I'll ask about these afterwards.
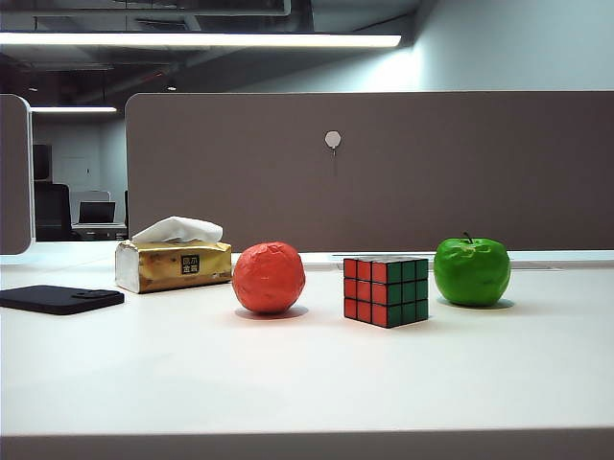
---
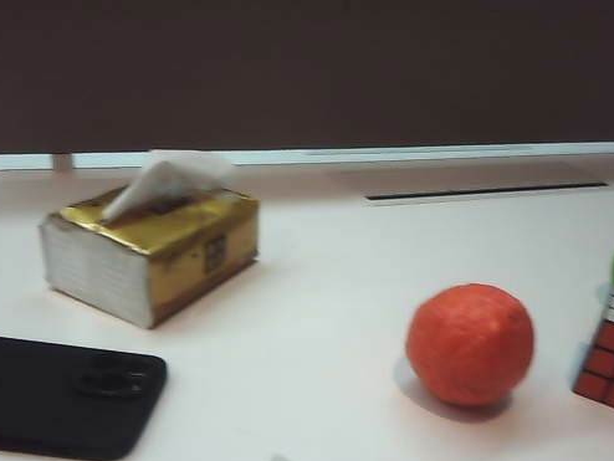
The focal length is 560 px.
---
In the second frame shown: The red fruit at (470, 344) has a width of 7.2 cm.
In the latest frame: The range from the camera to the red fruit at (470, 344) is 30.9 cm.
